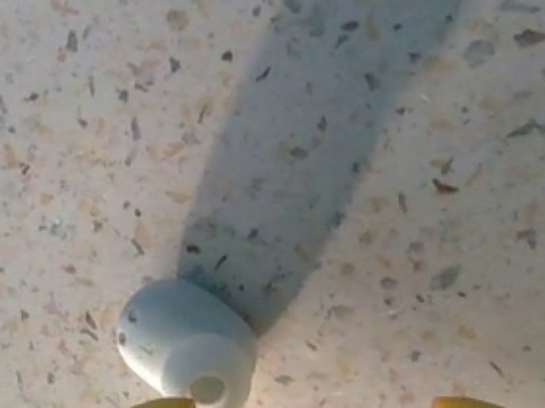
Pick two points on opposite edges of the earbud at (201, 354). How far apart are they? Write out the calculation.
Physical size ≈ 2.3 cm
Edge pixels: (128, 303), (250, 388)
Apparent size = sqrt((250 - 128)^2 + (388 - 303)^2) = 149 px
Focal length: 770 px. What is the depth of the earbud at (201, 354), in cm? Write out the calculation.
Distance = focal length * physical size / apparent size = 770 * 2.3 / 149 = 11.9 cm
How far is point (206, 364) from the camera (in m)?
0.108
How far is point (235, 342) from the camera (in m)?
0.110
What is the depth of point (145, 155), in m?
0.119
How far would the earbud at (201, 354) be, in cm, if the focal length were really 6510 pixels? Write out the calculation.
Distance = focal length * physical size / apparent size = 6510 * 2.3 / 149 = 100.5 cm
